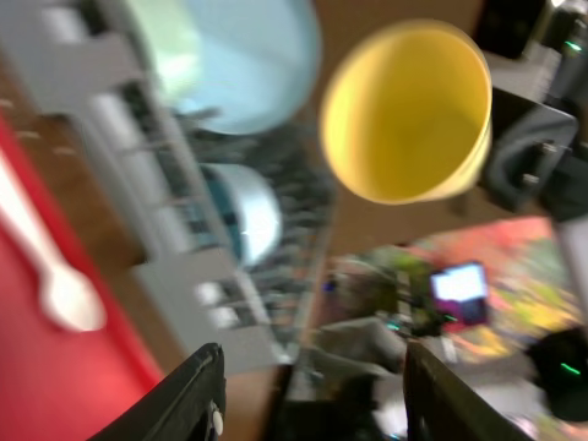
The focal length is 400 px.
What lateral correction lines the TCP up with the white spoon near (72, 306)? Use metres. Number only. Use signs: + is right.
Answer: -0.183
Work out how much the end effector should move sideways and vertically to point at the red tray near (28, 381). Use metres. Number only. Use signs: + is right and down.
Answer: (-0.193, +0.141)
Would the gripper still be short of the red tray after advancing 0.081 metres in the direction it points? Write 1 for yes and 0 for no.
Answer: 1
What's the forward offset of the white spoon from the fingertips along the tool axis? Use metres. Number only.
Answer: 0.167
